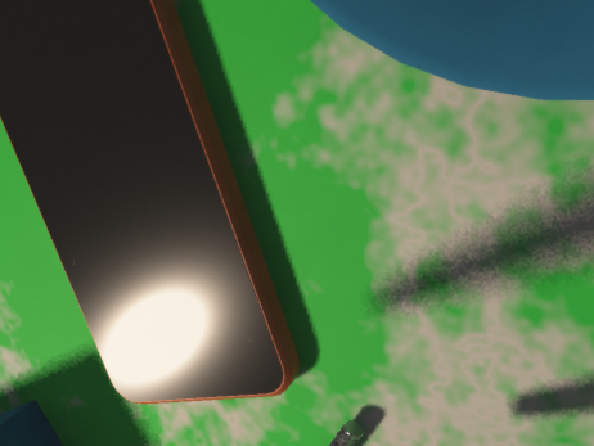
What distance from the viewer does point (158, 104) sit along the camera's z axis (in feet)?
0.515

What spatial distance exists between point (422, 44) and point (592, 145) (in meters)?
0.043

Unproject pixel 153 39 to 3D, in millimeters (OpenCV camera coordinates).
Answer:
(-36, -46, 151)

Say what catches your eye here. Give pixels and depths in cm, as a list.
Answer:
- phone [124, 154]: 16.7 cm

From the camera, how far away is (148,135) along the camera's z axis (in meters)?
0.162

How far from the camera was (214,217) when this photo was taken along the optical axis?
0.529 ft

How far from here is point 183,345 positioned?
0.594 feet

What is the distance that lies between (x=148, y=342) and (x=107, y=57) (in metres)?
0.085

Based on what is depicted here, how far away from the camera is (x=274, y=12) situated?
0.145 m

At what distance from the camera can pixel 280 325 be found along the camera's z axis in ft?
0.551

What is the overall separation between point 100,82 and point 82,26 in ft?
0.049

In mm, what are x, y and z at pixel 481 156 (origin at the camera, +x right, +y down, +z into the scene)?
(41, -15, 135)

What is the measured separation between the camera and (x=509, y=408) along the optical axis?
0.152m

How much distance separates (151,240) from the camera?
0.173m
